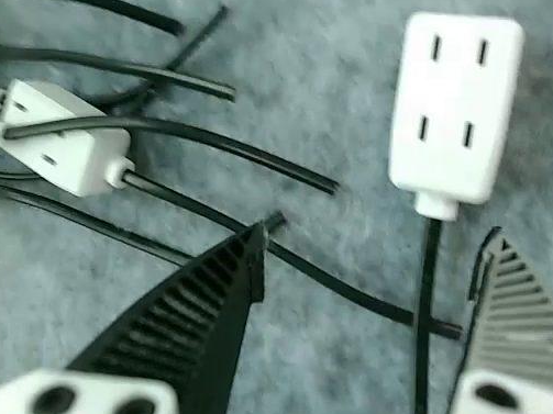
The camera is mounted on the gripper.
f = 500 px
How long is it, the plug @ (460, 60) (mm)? 57
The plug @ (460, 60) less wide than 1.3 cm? No.
